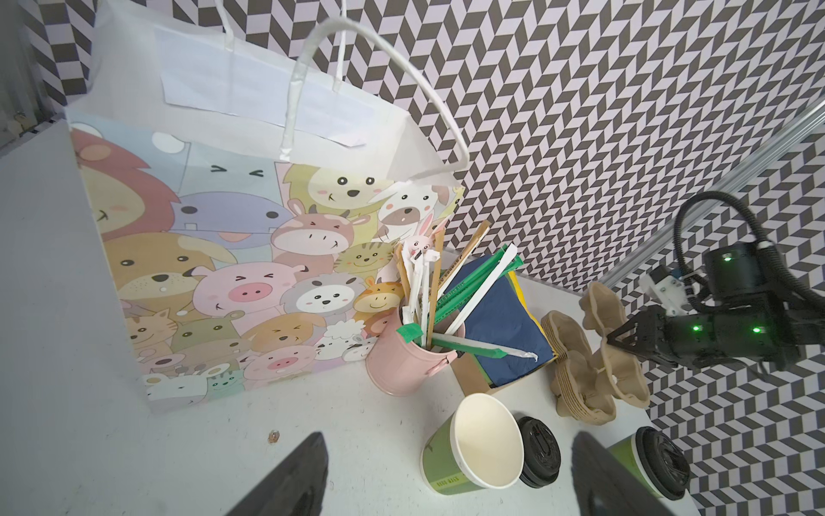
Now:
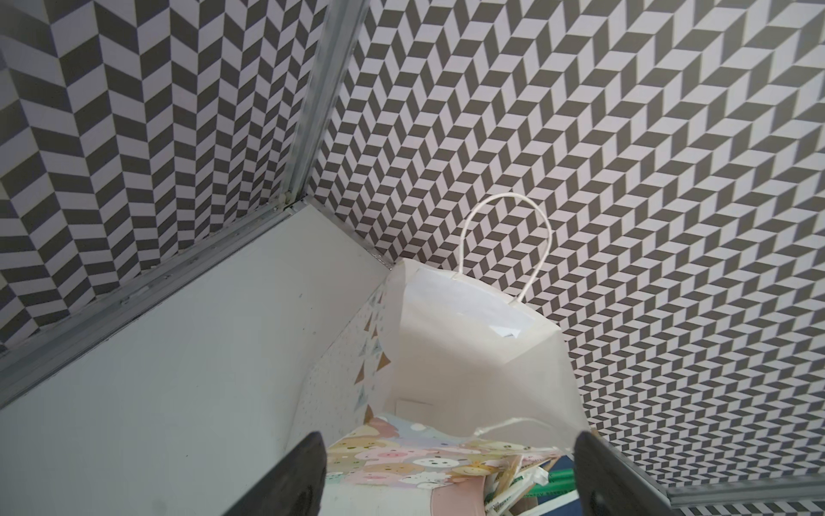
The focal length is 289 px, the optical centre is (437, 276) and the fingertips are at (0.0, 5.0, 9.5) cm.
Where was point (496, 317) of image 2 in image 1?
[329, 120]
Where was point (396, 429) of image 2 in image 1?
[148, 167]
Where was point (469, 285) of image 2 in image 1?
[262, 64]
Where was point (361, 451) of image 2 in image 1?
[191, 289]
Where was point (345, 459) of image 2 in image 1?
[190, 319]
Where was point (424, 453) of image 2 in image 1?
[289, 274]
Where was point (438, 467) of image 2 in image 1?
[337, 308]
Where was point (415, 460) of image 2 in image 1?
[298, 302]
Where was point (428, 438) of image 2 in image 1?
[217, 181]
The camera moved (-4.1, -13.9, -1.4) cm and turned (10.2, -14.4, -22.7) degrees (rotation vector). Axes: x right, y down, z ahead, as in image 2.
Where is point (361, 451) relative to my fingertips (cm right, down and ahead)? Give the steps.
In image 1: (191, 289)
Lens distortion: small
Corrected for the turn = (191, 289) rotated by (-10.2, 14.4, 22.7) degrees = (297, 265)
Parallax in y = 265 - 451 = -186 px
Pixels from centre = 265 - 276 = -11 px
Depth = (focal length * move down - pixels from centre * move ahead) / parallax = (289 * (-13.9) - (-11) * (-1.4)) / (-186) = (-4017.1 - 15.4) / (-186) = -4032.5 / (-186) = 21.7 cm
Right of the camera: about -5.8 cm
Down from the camera: about 12.3 cm
From the fingertips = (right, down, depth) - fingertips = (-5.8, 12.3, 21.7) - (0.0, 5.0, 9.5) = (-5.8, 7.3, 12.2) cm
Between the fingers? no
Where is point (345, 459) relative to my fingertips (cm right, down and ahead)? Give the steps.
In image 1: (190, 319)
Lens distortion: small
Corrected for the turn = (190, 319) rotated by (-10.2, 14.4, 22.7) degrees = (285, 288)
Parallax in y = 288 - 459 = -171 px
Pixels from centre = 288 - 276 = 12 px
Depth = (focal length * move down - pixels from centre * move ahead) / parallax = (289 * (-13.9) - 12 * (-1.4)) / (-171) = (-4017.1 - (-16.8)) / (-171) = -4000.3 / (-171) = 23.4 cm
Right of the camera: about -7.5 cm
Down from the camera: about 13.8 cm
From the fingertips = (right, down, depth) - fingertips = (-7.5, 13.8, 23.4) - (0.0, 5.0, 9.5) = (-7.5, 8.8, 13.9) cm
Between the fingers? no
